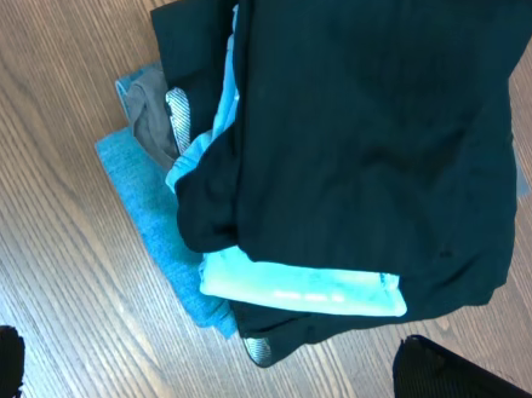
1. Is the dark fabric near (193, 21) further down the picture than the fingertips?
No.
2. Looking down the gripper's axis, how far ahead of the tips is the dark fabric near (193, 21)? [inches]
It's 9.6 in.
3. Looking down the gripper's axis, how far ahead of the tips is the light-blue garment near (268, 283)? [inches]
It's 6.1 in.
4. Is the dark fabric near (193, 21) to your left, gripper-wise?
yes
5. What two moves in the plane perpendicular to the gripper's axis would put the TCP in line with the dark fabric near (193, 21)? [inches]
It's 0.5 in to the left and 2.8 in up.
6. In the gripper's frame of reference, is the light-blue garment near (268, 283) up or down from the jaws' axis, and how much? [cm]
It's 9.5 cm down.
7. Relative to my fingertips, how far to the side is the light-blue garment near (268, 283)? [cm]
From here, 4.0 cm to the right.
